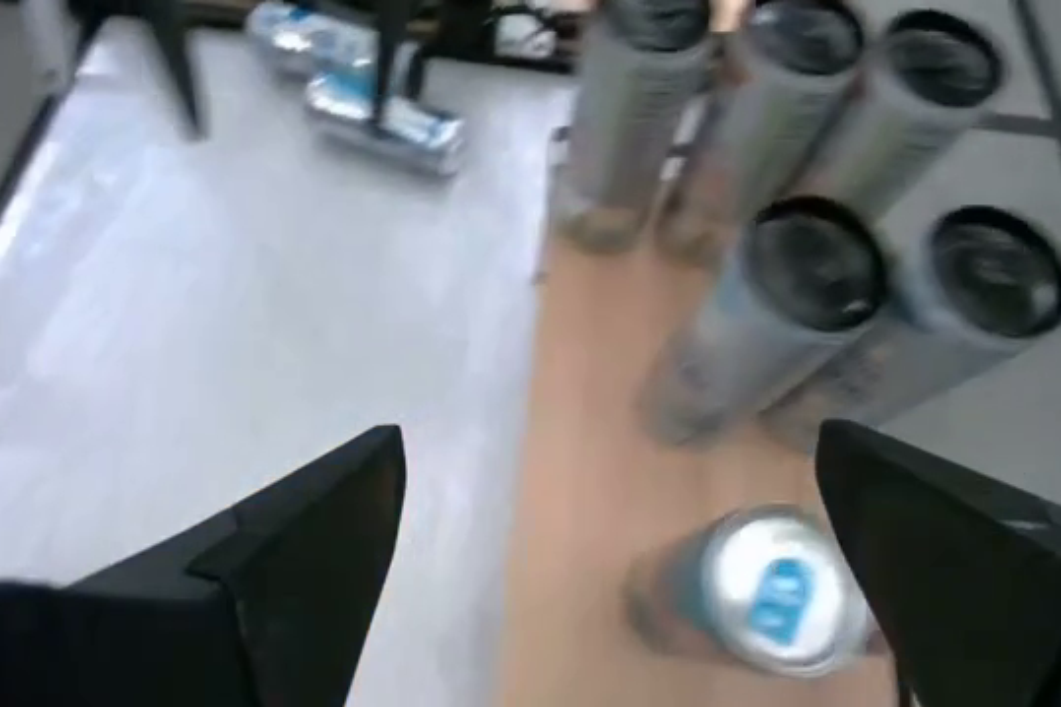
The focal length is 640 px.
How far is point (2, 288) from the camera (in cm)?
52.1
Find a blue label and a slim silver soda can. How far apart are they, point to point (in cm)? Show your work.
Blue label: at (776, 613), depth ≈ 21.8 cm
Slim silver soda can: at (794, 50), depth ≈ 26.7 cm
Gap in the image plane ≈ 21.9 cm
Depth gap = 26.7 - 21.8 = 4.9 cm
Total distance = sqrt(gap in the image plane^2 + depth gap^2) = sqrt(21.9^2 + 4.9^2) = 22.4 cm
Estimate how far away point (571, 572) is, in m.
0.32
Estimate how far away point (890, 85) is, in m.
0.27
